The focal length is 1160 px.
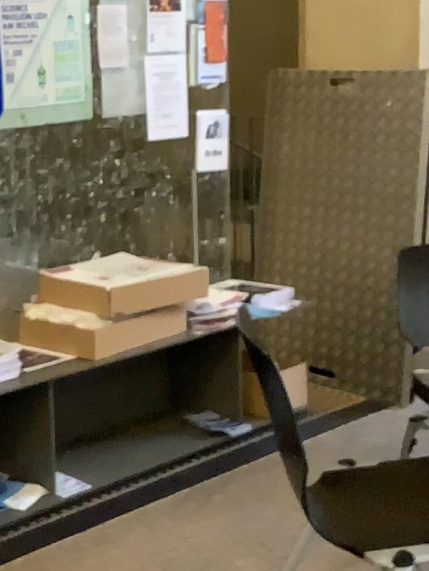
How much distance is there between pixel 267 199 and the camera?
191 inches

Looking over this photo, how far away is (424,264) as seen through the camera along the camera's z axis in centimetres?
320

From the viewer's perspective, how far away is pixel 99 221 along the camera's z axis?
13.1 ft

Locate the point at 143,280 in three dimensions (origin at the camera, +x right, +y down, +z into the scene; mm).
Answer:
(-229, -15, 3743)

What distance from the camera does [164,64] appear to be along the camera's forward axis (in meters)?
4.10

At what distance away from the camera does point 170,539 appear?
3282mm

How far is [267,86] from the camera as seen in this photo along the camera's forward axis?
4.80m

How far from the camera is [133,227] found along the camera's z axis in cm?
414

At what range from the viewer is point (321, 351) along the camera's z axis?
179 inches

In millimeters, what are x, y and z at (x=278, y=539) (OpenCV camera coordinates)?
(173, 701, 3293)

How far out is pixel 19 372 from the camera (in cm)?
335
